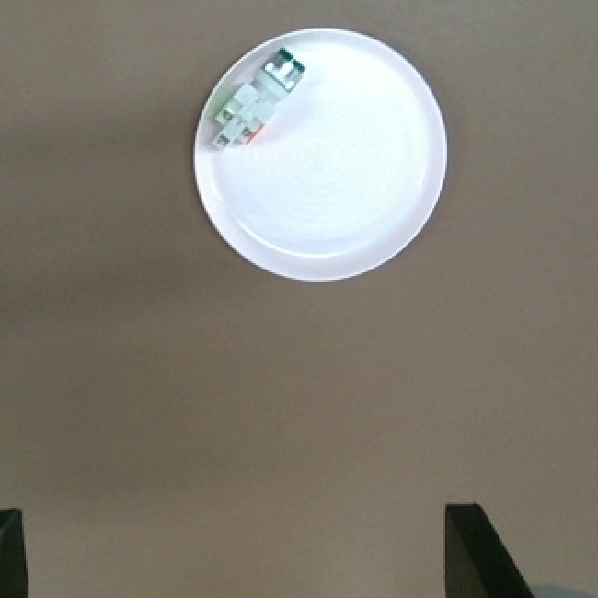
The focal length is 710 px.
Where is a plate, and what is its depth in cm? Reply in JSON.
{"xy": [321, 201], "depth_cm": 54.3}
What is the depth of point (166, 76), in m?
0.52
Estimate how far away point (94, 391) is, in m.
0.58
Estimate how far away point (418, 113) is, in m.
0.52
